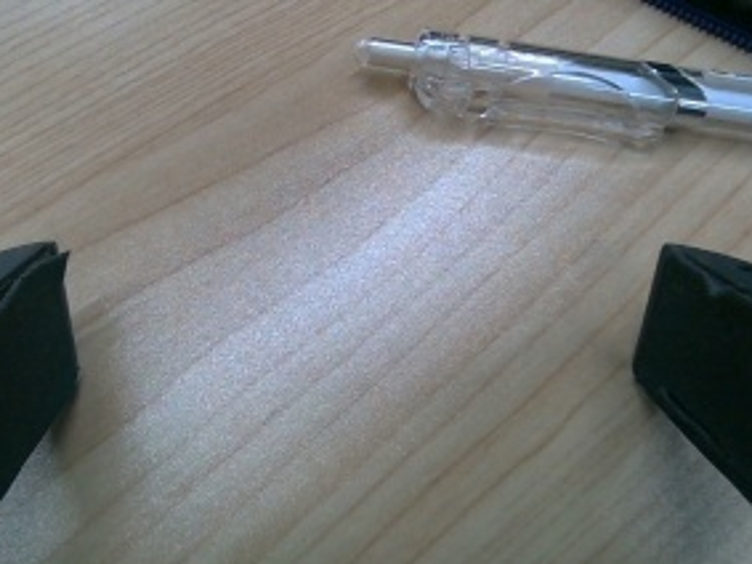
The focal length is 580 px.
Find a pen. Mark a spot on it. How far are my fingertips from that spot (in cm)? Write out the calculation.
Where the fingertips would meet: at (370, 284), depth ≈ 11.2 cm
Pen: at (511, 83), depth ≈ 11.2 cm
Forward = object depth - fingertip depth = 11.2 - 11.2 = 0.0 cm
Right of the fingertips ≈ 2.8 cm
Down from the fingertips ≈ -3.9 cm
Distance = √(forward² + right² + down²) = √(0.0² + 2.8² + (-3.9)²) = 4.8 cm
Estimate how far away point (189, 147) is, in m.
0.114
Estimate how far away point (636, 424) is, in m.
0.095
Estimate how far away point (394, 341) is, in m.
0.099
